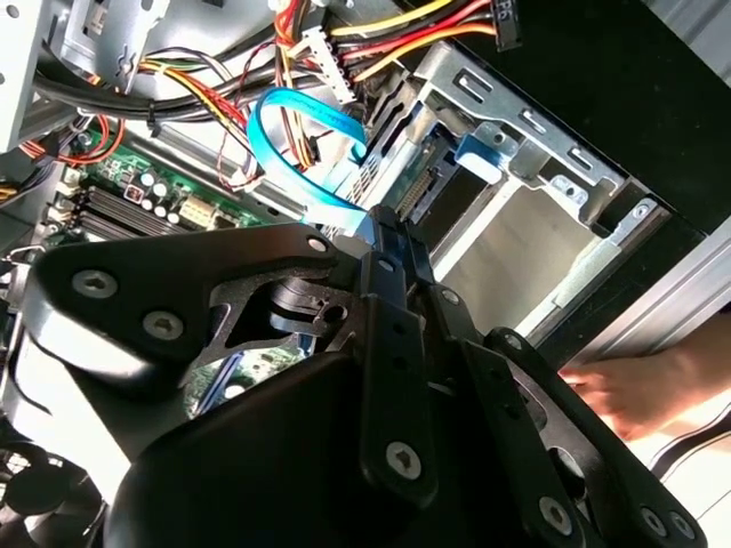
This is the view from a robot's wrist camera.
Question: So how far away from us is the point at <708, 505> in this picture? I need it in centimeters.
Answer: 49.9 cm

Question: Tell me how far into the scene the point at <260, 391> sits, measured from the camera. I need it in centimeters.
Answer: 7.5 cm

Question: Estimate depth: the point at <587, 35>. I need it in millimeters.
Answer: 124 mm

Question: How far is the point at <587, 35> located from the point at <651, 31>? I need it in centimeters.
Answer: 1.8 cm

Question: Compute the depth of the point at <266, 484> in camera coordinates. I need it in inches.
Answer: 2.4 in

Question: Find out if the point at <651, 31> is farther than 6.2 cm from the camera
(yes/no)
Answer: yes

